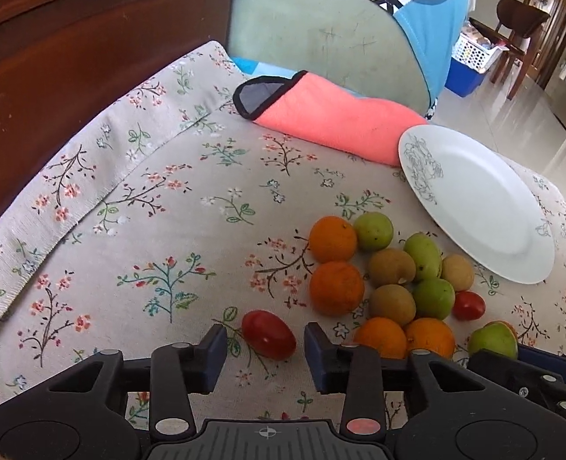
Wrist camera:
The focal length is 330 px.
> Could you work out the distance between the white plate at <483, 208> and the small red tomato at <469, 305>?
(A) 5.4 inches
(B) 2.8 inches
(A) 5.4 inches
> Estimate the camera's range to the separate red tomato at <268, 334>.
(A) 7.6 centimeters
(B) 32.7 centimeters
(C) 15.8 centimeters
(C) 15.8 centimeters
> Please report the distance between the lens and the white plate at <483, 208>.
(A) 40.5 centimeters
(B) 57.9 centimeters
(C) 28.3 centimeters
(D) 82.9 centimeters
(C) 28.3 centimeters
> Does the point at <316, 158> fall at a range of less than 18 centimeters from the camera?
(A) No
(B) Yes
(A) No
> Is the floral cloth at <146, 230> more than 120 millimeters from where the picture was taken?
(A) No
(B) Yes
(B) Yes
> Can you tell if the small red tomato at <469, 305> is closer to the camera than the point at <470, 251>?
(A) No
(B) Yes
(B) Yes
